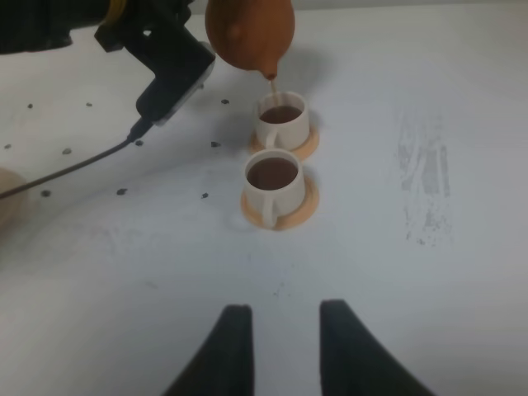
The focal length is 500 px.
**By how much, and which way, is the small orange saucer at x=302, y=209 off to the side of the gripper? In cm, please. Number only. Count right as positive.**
3.2

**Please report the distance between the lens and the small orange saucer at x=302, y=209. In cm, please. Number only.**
44.3

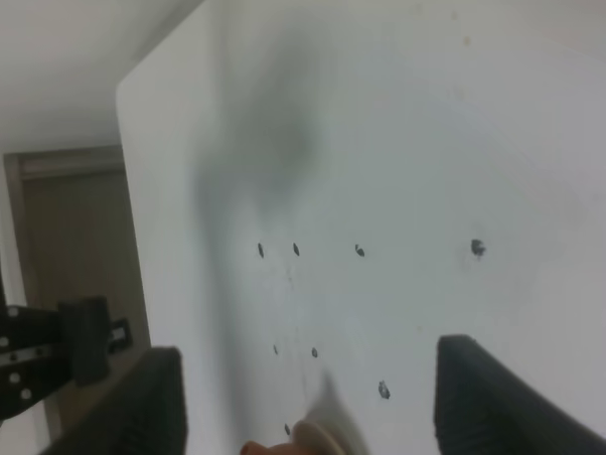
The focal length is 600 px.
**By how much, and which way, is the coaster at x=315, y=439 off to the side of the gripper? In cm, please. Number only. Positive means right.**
2.1

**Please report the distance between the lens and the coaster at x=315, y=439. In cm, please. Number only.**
43.9

